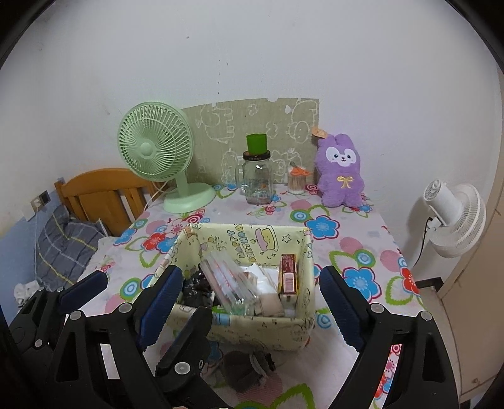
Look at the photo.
Prompt: To set a sponge in the opposite half of the image from the mint-green plastic desk fan at <154, 137>, should the robot put it in the left or right half?
Response: Right

Prompt: After rotating the picture a whole turn, is the mint-green plastic desk fan at <154, 137> on the left or right of the purple plush rabbit at <336, 159>?
Response: Left

Prompt: Which of the purple plush rabbit at <336, 159> or the green cap at <256, 141> would be the wrong answer to 'which is bigger in real life?'
Response: The green cap

